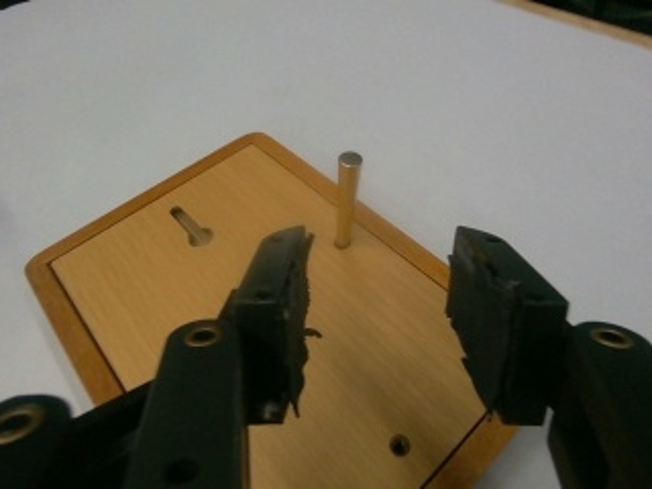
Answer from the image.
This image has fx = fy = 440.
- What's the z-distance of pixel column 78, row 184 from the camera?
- Close to 24.3 centimeters.
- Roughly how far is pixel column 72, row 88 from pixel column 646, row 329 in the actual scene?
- ~35.7 centimeters
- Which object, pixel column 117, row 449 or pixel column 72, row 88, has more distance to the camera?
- Pixel column 72, row 88 is farther.
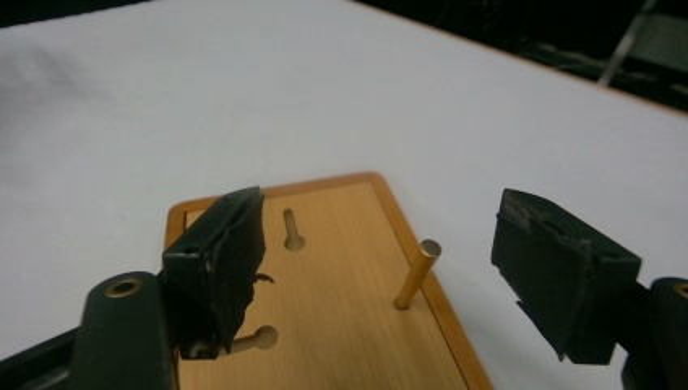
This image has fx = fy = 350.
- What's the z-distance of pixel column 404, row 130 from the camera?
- Close to 28.0 centimeters.
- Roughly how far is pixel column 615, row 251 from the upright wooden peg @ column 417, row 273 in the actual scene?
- ~7.1 centimeters
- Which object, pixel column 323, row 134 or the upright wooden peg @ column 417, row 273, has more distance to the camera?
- Pixel column 323, row 134 is farther.
